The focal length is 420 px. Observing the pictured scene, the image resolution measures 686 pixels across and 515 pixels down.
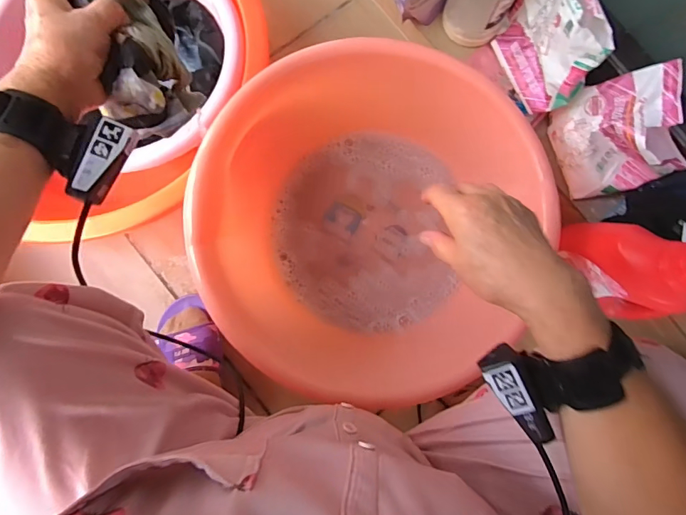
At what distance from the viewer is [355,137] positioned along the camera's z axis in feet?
2.387

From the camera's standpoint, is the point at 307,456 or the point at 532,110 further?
the point at 532,110

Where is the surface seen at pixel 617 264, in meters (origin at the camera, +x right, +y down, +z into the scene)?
(0.362, 0.009, 0.512)

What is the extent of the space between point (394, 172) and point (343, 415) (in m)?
0.436

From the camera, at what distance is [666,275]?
458 mm

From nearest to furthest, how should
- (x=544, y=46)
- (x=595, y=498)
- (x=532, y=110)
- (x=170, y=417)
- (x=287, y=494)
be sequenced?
(x=287, y=494) < (x=595, y=498) < (x=170, y=417) < (x=544, y=46) < (x=532, y=110)

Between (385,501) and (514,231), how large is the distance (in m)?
0.194

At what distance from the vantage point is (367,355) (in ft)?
2.346

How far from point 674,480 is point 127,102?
0.504 meters

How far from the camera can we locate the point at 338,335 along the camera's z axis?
71.3 centimetres

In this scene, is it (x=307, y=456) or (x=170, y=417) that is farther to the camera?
(x=170, y=417)

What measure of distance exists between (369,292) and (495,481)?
380 millimetres

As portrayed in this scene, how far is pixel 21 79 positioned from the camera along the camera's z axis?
0.332 meters

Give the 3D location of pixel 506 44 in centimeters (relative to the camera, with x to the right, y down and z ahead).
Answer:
(27.2, -35.3, 63.9)

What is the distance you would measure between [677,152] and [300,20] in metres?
0.673

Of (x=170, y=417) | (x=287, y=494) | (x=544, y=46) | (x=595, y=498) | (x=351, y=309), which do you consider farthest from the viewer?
(x=351, y=309)

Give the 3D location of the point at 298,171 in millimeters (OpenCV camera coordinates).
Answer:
(-72, -151, 727)

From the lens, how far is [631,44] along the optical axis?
0.574 meters

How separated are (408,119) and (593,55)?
0.279 m

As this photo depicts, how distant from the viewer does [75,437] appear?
0.357 meters

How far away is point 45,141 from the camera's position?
0.337 meters

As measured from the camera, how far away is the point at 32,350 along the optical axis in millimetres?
340

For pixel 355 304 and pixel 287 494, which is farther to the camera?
pixel 355 304
